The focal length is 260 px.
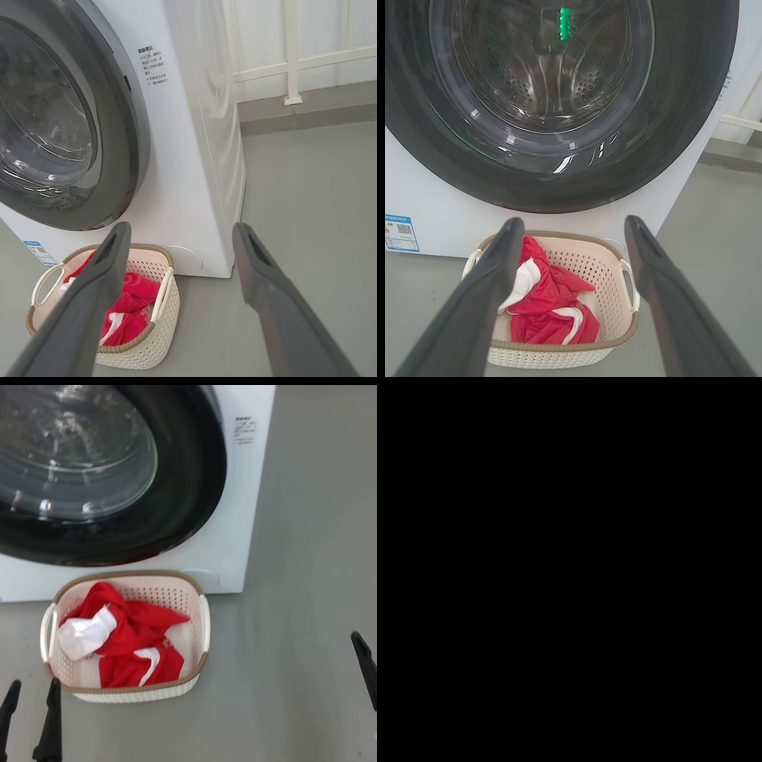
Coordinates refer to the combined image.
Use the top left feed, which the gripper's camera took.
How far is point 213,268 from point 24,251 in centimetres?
77.3

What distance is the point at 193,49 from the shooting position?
0.404 metres

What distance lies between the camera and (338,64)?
4.119ft

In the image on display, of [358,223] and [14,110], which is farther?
[358,223]

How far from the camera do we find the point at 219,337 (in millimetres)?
518

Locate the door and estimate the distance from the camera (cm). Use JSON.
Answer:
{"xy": [121, 157], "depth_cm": 39.7}

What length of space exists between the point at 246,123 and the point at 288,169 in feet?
1.194

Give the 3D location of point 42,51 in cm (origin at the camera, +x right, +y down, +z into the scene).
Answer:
(-21.2, -19.9, 37.1)

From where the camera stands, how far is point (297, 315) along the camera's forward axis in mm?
67

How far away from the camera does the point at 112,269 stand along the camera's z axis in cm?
8.3

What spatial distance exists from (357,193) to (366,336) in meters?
0.430

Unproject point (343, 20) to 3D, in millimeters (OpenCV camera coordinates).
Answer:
(636, -688, 1115)

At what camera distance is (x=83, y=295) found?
70 mm

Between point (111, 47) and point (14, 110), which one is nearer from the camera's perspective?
point (111, 47)

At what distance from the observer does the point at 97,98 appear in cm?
35.5

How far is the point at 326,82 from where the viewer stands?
1.308 m

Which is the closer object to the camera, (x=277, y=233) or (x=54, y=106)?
(x=54, y=106)

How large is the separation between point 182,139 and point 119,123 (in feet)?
0.330
